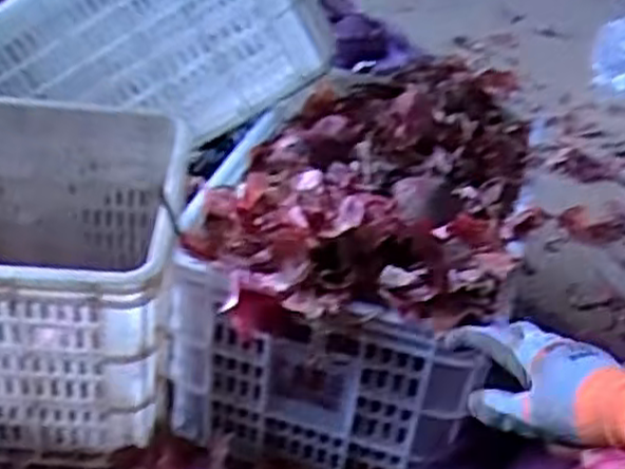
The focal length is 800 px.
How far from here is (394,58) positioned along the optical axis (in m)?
1.704

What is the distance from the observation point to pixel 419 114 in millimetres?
986

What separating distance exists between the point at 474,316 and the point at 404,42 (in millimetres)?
1185

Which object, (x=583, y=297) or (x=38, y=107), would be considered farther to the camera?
(x=583, y=297)

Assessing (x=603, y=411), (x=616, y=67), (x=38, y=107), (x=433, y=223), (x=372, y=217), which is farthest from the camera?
(x=616, y=67)

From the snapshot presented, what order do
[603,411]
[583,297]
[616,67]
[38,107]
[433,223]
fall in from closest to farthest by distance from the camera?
[603,411] → [433,223] → [38,107] → [583,297] → [616,67]

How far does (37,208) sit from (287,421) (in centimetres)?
51.2

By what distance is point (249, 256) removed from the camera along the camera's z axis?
0.810 meters

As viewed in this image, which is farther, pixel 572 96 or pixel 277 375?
pixel 572 96

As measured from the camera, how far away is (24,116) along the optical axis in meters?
1.087

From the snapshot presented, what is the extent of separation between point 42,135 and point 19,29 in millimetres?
148

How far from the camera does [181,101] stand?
115.9 centimetres

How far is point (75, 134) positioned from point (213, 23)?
248 mm

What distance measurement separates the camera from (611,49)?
5.900 feet

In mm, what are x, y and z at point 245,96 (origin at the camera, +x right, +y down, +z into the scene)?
(-95, -195, 1125)

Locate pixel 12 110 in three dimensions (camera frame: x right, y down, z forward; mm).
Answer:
(-406, -168, 1066)

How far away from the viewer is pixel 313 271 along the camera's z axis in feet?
2.529

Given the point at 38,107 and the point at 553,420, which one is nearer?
the point at 553,420

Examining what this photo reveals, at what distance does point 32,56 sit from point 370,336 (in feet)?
2.165

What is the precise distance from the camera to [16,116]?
3.548 ft

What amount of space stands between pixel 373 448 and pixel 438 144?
14.67 inches

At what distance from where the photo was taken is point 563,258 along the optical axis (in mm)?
1349

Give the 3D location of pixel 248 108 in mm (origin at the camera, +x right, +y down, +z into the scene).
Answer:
(-89, -175, 1106)
